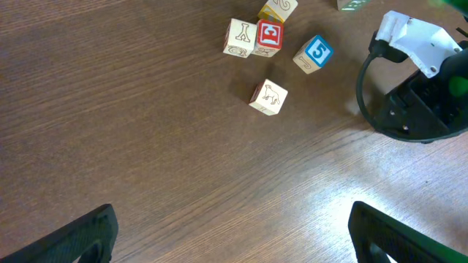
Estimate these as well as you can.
the plain block at [239, 38] broader than 0.6 inches
(a) Yes (b) No
(a) Yes
Calculate the distance from the red block at [270, 36] to the plain block at [239, 38].
(a) 0.3 inches (b) 1.4 inches (c) 0.7 inches
(b) 1.4 inches
What distance is the lone animal block at [268, 95] from the camera at?
(a) 6.1 inches (b) 10.6 inches (c) 3.5 inches (d) 18.4 inches
(b) 10.6 inches
